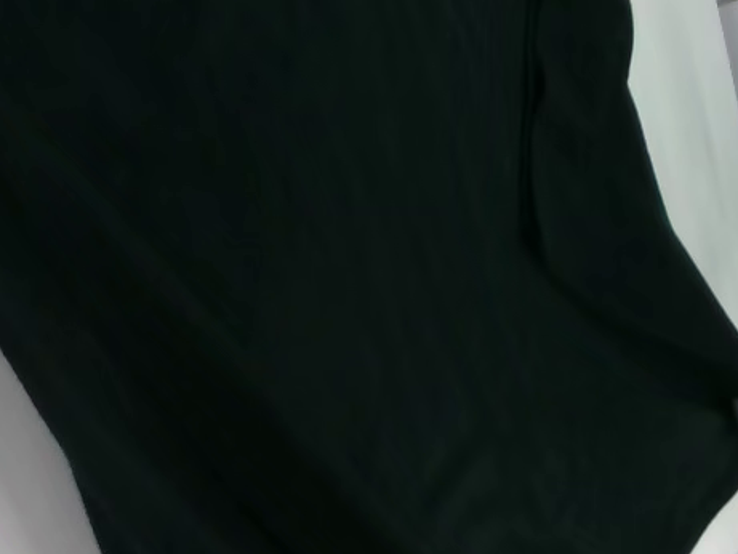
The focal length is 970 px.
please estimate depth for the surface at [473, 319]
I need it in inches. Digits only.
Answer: 14.6
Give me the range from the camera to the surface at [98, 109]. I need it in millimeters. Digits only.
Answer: 231
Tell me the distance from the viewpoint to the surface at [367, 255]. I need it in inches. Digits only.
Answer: 12.5
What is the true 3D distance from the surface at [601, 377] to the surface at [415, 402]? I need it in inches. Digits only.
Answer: 6.7
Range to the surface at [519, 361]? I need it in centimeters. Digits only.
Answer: 39.9
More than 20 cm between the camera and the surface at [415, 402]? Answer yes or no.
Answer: yes
